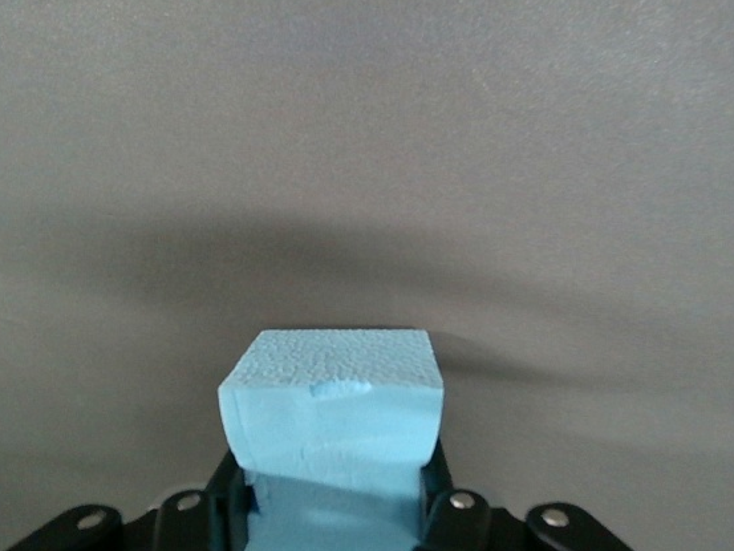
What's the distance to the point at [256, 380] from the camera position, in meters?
0.135 m
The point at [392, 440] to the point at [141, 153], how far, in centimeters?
14.0 cm
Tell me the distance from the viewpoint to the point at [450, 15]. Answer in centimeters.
17.0 cm
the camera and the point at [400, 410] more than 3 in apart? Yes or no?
yes
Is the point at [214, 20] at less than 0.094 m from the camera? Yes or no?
no
